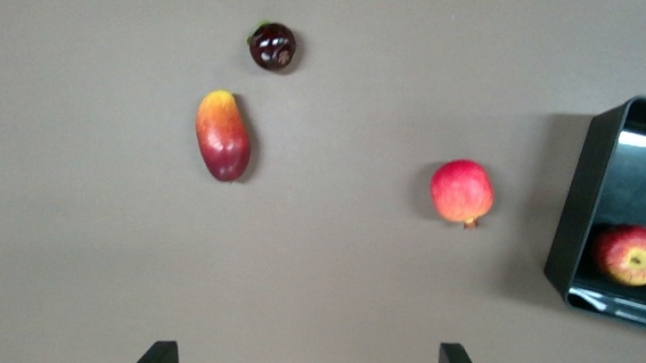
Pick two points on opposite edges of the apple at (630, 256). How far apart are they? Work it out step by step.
True size ≈ 7.1 cm
Edges: (630, 224), (630, 285)
Apparent size = 285 - 224 = 61 px
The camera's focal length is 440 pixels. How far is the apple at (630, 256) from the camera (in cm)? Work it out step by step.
Distance = focal length · true size / apparent size = 440 · 7.1 / 61 = 51.2 cm
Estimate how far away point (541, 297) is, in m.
0.591
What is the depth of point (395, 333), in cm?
62.2
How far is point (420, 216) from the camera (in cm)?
60.0
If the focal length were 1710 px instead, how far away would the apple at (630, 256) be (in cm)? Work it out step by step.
Distance = focal length · true size / apparent size = 1710 · 7.1 / 61 = 199.0 cm
